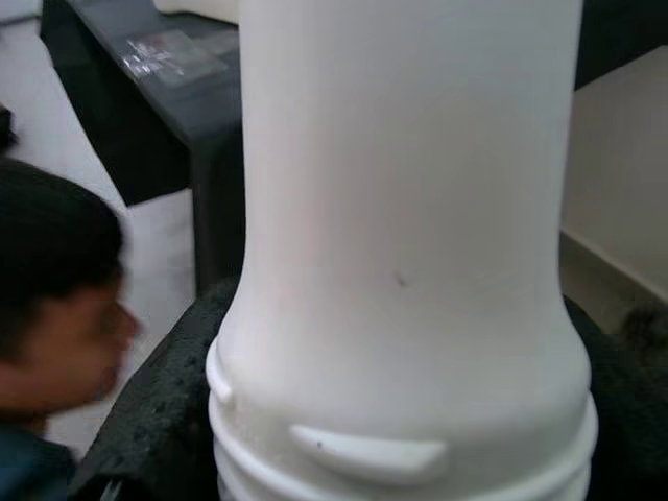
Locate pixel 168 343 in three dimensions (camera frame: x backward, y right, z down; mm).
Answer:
(-65, -26, 15)

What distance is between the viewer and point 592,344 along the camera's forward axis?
0.223ft

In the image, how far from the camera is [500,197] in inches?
2.56

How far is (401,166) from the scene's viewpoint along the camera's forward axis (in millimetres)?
64

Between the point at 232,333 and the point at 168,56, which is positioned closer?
the point at 232,333

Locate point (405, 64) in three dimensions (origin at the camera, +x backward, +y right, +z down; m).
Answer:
(-0.060, 0.010, -0.026)

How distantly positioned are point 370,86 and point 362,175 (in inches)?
0.51

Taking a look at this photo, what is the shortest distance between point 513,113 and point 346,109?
0.03m

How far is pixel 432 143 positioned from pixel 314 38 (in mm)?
24

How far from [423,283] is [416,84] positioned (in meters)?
0.03

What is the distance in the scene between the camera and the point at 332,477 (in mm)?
65

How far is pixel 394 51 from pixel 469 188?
0.02m

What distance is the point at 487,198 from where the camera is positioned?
2.55 inches

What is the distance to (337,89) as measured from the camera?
6.4 centimetres

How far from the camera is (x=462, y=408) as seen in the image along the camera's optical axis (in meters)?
0.07

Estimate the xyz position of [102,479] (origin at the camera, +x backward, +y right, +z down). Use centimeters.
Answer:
(-5.8, -3.2, 3.2)

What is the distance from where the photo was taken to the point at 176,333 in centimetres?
6.7

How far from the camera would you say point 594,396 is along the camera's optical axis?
6.5cm

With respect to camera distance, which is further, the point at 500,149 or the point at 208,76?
the point at 208,76
